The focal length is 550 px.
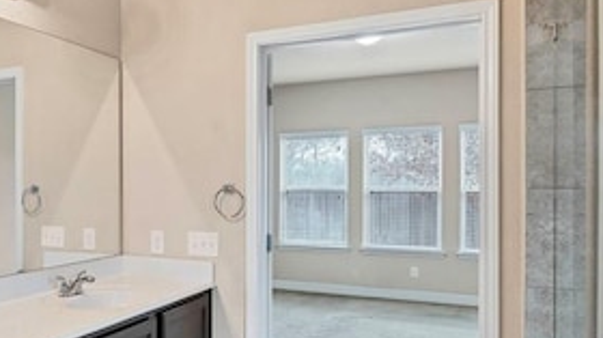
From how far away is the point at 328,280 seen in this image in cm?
747

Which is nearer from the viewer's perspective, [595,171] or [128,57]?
[595,171]

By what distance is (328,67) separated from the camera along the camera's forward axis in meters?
6.62

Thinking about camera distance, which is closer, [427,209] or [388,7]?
[388,7]

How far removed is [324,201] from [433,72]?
2016 millimetres

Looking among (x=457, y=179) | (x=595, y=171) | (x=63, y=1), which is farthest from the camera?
(x=457, y=179)

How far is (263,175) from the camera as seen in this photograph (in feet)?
9.09

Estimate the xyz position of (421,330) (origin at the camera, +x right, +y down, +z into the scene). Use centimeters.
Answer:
(105, 156, 573)

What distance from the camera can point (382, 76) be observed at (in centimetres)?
732

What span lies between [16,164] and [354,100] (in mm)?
5573

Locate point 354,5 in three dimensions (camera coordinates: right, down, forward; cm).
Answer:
(20, -73, 265)

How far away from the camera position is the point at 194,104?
279 cm

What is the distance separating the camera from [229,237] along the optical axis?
272 centimetres

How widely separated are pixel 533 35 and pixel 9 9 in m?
2.00

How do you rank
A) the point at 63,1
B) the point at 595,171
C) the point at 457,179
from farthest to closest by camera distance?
1. the point at 457,179
2. the point at 63,1
3. the point at 595,171

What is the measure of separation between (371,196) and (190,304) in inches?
200

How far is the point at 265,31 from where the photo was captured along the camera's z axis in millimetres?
2721

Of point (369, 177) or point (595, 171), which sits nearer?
point (595, 171)

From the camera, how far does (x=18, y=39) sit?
2209 mm

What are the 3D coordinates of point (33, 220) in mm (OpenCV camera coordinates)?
(-1241, 239, 2315)

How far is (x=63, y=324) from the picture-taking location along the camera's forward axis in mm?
1754

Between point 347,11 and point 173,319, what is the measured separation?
5.22 feet

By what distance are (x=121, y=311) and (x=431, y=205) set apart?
18.6 ft
